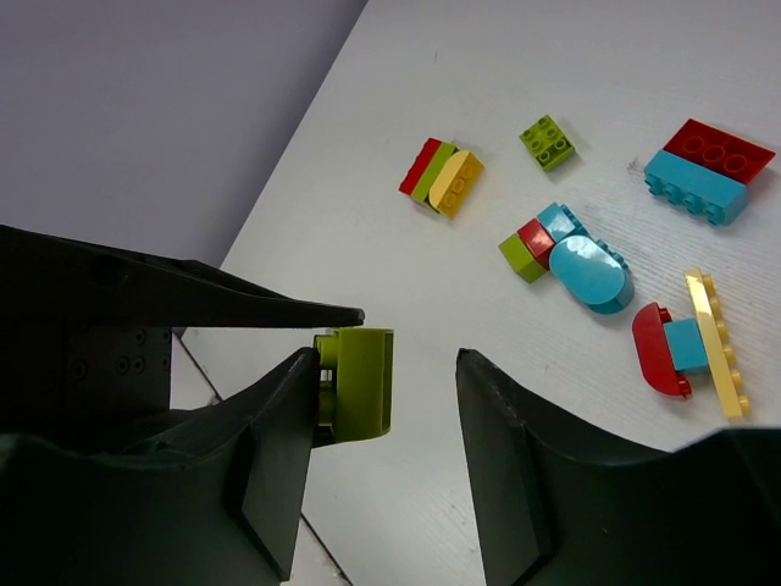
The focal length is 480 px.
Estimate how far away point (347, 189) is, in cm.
60.0
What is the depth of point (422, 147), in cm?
49.9
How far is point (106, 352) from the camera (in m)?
0.15
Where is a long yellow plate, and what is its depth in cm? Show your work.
Pixel: (716, 348)
Edges: (694, 270), (739, 417)
Apparent size = √((739 − 694)² + (417 − 270)²) = 154 px
Real size ≈ 9.4 cm
Distance = focal length × real size ÷ apparent size = 480 × 9.4 ÷ 154 = 29.3 cm
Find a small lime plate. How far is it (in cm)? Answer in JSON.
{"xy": [548, 143], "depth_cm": 42.2}
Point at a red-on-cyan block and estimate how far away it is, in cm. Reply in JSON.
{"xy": [708, 169], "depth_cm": 33.3}
